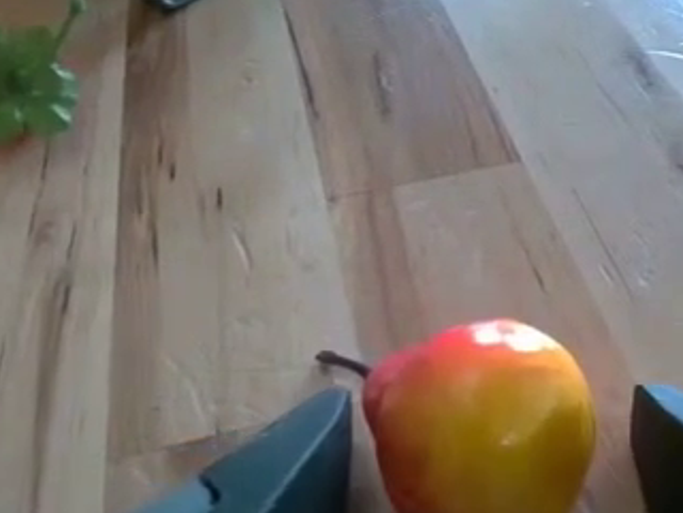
**Tell me the distance from the camera to the spot at pixel 80,274.**
roughly 14.6 centimeters

**Does the spot at pixel 122,486 or the small red-and-yellow apple-like fruit at 485,437 sit farther from the camera?**
the spot at pixel 122,486

**Camera distance of the spot at pixel 671,148?**
roughly 14.7 centimeters

**What distance is the spot at pixel 154,210 from the camera at?**
roughly 15.6 centimeters

**What is the depth separation between the spot at pixel 472,394 and the spot at pixel 26,368, the farther of the two?**
roughly 4.8 centimeters

